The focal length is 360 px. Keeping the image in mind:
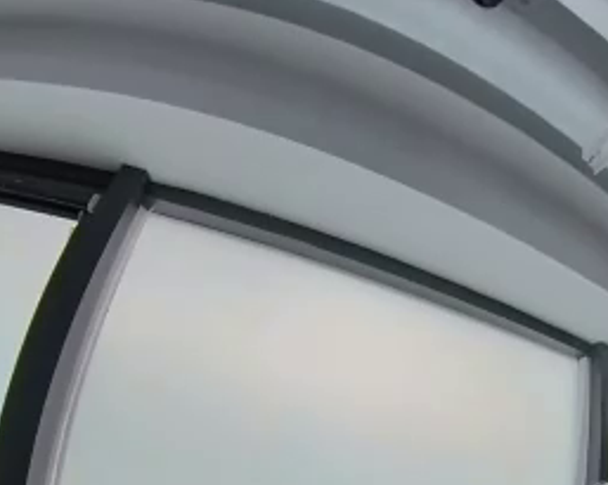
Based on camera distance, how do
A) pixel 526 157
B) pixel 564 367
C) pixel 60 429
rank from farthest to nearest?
pixel 564 367 → pixel 526 157 → pixel 60 429

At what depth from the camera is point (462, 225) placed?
821 millimetres

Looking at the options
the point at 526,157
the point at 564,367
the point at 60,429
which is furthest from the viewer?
the point at 564,367

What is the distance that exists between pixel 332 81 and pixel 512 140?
0.468 meters

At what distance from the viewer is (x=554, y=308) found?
0.950m

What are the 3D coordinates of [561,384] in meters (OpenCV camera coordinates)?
(0.928, 0.461, 1.001)

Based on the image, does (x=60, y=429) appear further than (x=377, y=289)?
No

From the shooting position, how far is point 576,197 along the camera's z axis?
0.892 metres

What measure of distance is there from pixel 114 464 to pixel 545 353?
137.8cm

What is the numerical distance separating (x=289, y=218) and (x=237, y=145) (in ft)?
0.830

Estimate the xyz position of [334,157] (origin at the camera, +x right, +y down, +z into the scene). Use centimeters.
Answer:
(6.0, -17.8, 78.2)

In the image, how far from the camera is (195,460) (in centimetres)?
73.1

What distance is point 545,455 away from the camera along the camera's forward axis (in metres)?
0.852

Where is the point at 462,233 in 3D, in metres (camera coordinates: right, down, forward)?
(0.378, -0.039, 0.839)

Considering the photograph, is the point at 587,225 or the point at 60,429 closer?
the point at 60,429

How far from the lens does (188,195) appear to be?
101.0 centimetres

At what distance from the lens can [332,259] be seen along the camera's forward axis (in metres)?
1.017

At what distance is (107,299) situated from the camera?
34.68 inches

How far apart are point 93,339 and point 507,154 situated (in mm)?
1137

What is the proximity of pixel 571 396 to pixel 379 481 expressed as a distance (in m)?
0.839

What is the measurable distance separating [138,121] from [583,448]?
5.380 feet

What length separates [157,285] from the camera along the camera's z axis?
0.937m

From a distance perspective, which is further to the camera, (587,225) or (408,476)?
(587,225)
